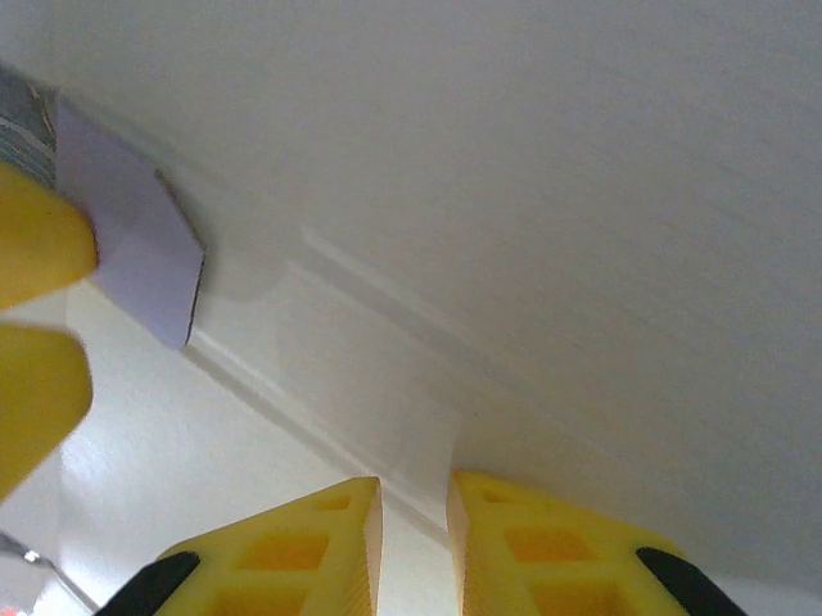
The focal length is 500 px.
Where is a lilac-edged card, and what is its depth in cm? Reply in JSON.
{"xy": [152, 253], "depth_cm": 11.0}
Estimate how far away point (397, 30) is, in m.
0.07
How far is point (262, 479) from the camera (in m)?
0.12
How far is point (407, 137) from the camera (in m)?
0.08
